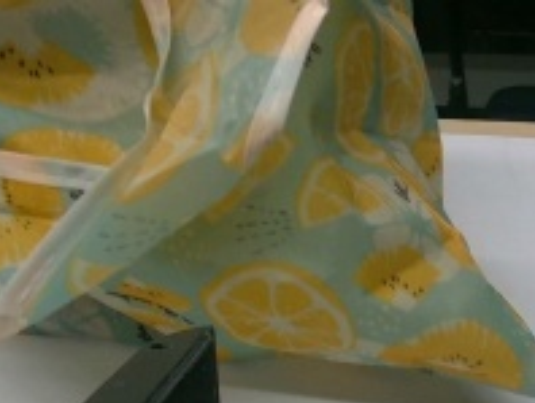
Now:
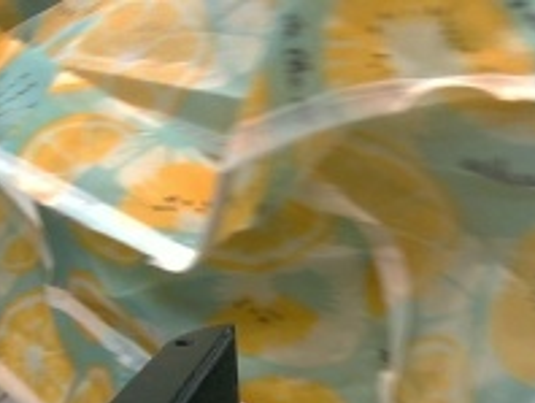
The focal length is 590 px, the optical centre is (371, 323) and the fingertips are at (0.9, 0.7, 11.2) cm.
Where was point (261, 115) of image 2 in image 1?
out of view
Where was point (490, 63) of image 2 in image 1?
out of view
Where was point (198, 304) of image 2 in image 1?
out of view
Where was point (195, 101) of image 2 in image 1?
out of view
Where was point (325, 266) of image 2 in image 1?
[88, 4]
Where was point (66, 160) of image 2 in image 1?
out of view
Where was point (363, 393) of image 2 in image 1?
[137, 139]
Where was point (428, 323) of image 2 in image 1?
[194, 50]
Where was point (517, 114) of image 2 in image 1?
out of view
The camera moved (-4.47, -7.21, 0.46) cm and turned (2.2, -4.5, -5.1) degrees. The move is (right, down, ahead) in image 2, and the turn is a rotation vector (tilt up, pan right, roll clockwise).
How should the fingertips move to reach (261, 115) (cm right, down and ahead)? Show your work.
In image 1: out of view, so can't triangulate
Depth by eye ≈ 12.7 cm
Right of the camera = (x - centre x) · depth / focal length = (261 - 371) · 12.7 / 590 = -2.4 cm
Down from the camera = (y - centre y) · depth / focal length = (115 - 323) · 12.7 / 590 = -4.5 cm
From the fingertips = (right, down, depth) - fingertips = (-2.4, -4.5, 12.7) - (0.9, 0.7, 11.2) = (-3.3, -5.2, 1.5) cm
If I closed now, would that point be between the fingertips? no
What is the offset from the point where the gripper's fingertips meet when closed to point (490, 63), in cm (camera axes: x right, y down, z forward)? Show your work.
In image 1: out of view, so can't triangulate
Depth by eye ≈ 13.0 cm
Right of the camera = (x - centre x) · depth / focal length = (490 - 371) · 13.0 / 590 = 2.6 cm
Down from the camera = (y - centre y) · depth / focal length = (63 - 323) · 13.0 / 590 = -5.7 cm
From the fingertips = (right, down, depth) - fingertips = (2.6, -5.7, 13.0) - (0.9, 0.7, 11.2) = (1.7, -6.4, 1.8) cm
If I closed now, would that point be between the fingertips? no
